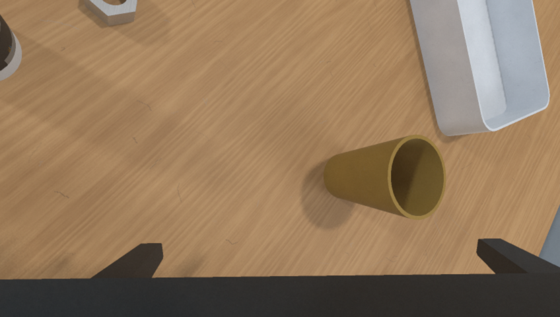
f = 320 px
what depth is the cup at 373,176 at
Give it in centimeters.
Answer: 24.3
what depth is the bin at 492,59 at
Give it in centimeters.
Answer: 45.8
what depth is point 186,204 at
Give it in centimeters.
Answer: 25.2
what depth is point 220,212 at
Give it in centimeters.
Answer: 26.5
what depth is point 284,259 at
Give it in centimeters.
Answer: 29.1
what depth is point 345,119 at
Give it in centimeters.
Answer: 33.1
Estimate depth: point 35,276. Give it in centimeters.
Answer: 20.6
